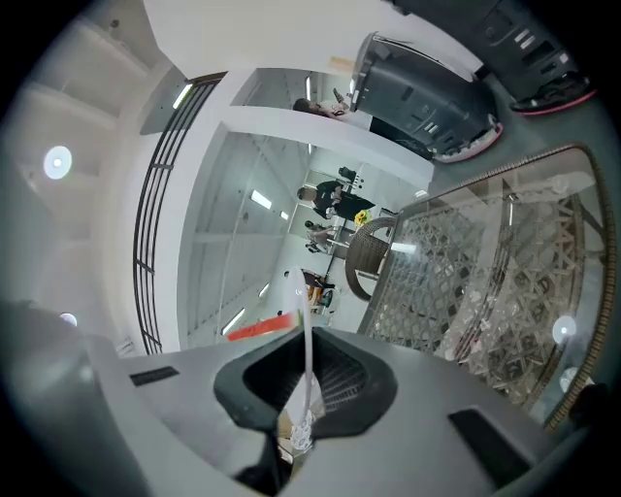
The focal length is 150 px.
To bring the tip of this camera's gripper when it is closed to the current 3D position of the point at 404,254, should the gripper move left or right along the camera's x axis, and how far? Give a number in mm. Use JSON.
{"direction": "right", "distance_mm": 325}

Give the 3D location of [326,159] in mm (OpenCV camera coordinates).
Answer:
(553, -3409, 4859)

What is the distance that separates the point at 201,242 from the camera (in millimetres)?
1683

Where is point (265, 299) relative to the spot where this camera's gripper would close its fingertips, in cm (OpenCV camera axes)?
(-159.3, 158.3, 474.7)

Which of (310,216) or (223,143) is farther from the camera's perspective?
(310,216)

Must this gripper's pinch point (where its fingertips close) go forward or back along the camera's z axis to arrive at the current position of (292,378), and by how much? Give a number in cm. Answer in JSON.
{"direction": "back", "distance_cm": 2.5}

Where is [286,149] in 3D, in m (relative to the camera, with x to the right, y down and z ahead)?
(-0.672, -2.813, 3.484)

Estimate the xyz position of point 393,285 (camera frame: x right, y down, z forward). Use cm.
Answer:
(28.4, 11.6, 46.4)

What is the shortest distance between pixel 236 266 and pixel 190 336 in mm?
1696

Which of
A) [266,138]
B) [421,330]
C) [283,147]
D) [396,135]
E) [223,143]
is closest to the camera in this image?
[421,330]

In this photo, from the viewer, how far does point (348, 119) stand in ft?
3.70

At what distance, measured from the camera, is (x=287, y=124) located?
3.715 ft

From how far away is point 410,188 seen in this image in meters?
2.14

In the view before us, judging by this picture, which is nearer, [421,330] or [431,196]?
[421,330]

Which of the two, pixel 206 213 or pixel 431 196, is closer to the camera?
pixel 431 196

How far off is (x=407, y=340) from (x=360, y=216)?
4.144 ft

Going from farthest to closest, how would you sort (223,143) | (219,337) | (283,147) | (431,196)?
(283,147) → (219,337) → (223,143) → (431,196)

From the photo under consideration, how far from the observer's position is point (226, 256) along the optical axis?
263.3 centimetres

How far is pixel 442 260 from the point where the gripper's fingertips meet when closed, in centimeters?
37.8

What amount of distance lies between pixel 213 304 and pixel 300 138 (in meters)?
3.14

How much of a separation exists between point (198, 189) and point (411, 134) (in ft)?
6.75

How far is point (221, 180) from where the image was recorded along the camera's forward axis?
1.85m

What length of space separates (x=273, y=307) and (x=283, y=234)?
8.354 ft

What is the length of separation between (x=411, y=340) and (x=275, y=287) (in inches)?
192.22

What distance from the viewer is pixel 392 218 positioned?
0.78m

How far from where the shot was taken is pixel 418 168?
43.61 inches

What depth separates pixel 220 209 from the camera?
2.06 m
